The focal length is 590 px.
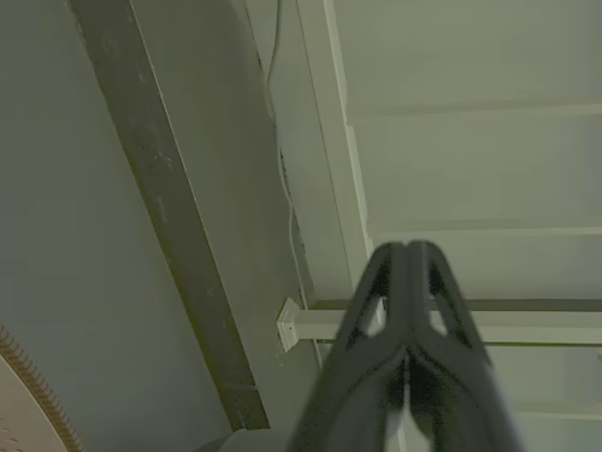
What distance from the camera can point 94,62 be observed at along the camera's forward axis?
2.294 ft

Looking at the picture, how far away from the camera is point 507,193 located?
1.01 meters

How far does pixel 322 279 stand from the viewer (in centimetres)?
119.6

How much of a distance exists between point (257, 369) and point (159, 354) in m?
0.18

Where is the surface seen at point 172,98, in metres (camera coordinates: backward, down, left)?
(-0.732, -0.154, 0.152)

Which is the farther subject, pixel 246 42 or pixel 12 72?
pixel 246 42

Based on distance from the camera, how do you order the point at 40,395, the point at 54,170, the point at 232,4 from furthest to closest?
the point at 232,4, the point at 54,170, the point at 40,395

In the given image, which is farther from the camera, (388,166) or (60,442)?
(388,166)

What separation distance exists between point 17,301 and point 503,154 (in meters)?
0.75

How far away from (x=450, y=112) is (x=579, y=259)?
0.44 meters

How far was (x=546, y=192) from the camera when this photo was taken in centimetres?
98.6

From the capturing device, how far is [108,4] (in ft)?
2.17

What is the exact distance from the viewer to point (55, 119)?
0.65 m

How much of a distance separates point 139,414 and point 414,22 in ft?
2.31

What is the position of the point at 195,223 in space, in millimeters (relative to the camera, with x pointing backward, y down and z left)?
(-795, -4, 136)

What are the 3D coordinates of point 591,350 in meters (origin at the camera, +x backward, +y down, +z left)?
(-0.984, 0.221, -0.515)

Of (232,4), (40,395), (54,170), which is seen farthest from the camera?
(232,4)

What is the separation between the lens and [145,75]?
2.287 ft

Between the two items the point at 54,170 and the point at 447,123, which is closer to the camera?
the point at 54,170

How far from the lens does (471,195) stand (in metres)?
1.03

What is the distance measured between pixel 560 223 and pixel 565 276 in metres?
0.27

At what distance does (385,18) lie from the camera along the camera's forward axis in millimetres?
941

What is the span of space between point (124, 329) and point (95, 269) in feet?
0.29
